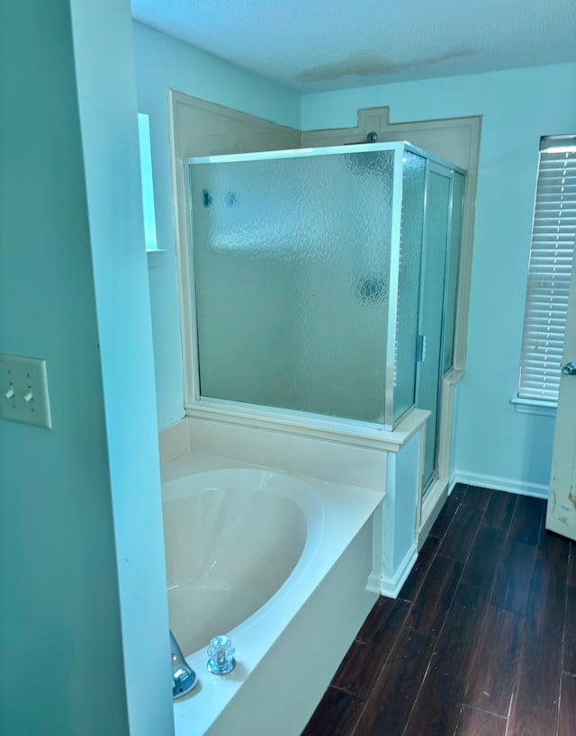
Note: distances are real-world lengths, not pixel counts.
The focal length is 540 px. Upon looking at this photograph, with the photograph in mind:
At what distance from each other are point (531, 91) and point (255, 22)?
4.93ft

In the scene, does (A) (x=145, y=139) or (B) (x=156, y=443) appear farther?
(A) (x=145, y=139)

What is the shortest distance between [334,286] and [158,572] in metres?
1.57

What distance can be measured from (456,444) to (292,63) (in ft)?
7.34

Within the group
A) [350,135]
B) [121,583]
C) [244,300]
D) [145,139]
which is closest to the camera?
[121,583]

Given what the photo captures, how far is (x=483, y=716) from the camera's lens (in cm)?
170

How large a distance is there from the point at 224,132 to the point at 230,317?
84 centimetres

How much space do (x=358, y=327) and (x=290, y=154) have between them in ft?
2.51

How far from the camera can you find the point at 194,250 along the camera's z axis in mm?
2451

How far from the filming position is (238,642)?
4.70ft

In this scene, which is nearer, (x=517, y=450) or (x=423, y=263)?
(x=423, y=263)

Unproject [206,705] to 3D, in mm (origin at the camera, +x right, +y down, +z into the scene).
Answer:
(-187, 775, 1238)

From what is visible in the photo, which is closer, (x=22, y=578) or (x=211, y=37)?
(x=22, y=578)

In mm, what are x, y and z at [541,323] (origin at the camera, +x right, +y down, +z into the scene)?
(1374, -242, 2928)

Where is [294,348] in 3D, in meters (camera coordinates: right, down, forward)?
(0.03, -0.09, 2.46)

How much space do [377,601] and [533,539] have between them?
958mm

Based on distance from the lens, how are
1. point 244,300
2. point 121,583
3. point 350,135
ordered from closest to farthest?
point 121,583
point 244,300
point 350,135

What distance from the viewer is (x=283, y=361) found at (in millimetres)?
2498

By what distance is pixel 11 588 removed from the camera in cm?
102

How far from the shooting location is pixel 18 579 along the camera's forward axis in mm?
1010

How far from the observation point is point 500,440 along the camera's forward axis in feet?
10.2

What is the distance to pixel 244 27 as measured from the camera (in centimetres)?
203

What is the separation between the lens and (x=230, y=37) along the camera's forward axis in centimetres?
213
